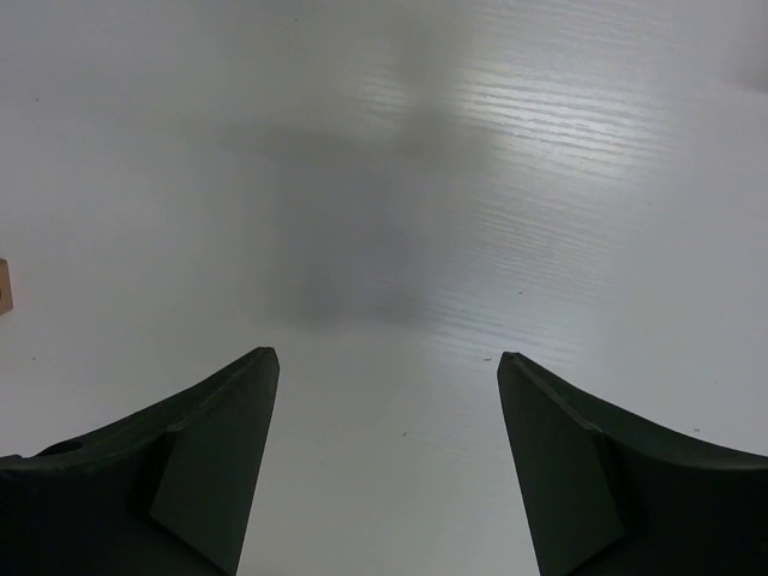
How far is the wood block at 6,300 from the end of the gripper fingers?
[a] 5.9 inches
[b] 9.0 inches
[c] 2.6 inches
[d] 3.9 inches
b
